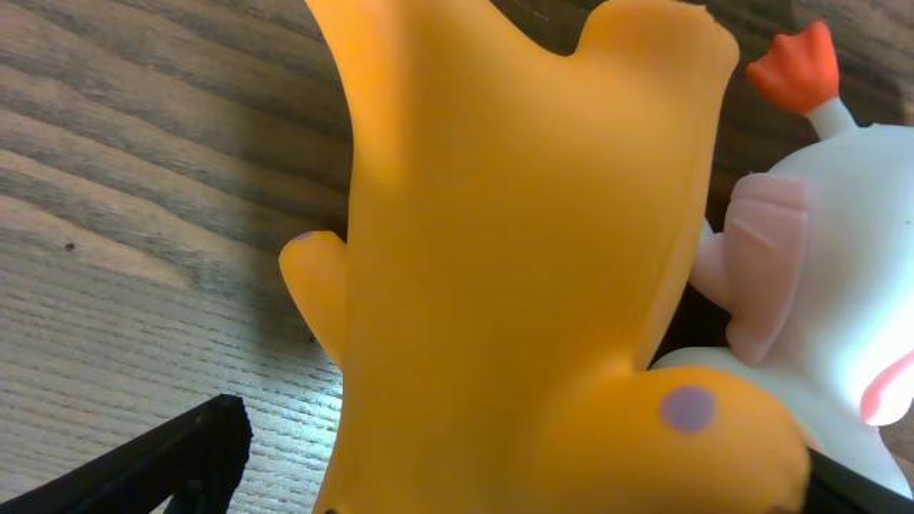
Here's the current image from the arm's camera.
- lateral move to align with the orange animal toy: right 5 mm
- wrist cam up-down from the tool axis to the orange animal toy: up 33 mm
